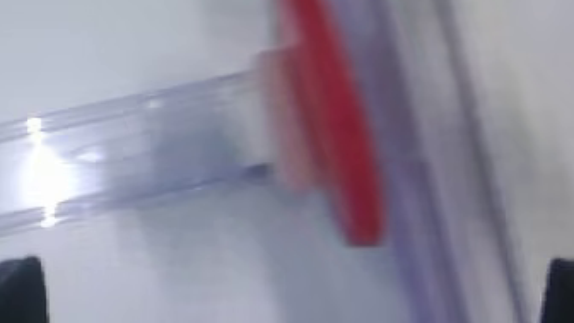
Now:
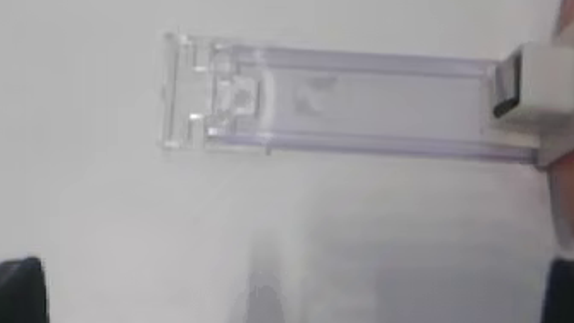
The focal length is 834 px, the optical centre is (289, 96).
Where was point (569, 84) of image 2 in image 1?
out of view
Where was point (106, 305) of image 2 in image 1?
out of view
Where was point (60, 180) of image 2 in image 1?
out of view
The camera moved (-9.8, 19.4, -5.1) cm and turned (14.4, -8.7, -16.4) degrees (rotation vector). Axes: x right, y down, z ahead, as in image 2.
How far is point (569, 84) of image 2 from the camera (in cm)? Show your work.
In image 1: out of view, so can't triangulate
Depth by eye ≈ 24.2 cm
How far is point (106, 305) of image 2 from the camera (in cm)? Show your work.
In image 1: out of view, so can't triangulate
Depth by eye ≈ 27.0 cm
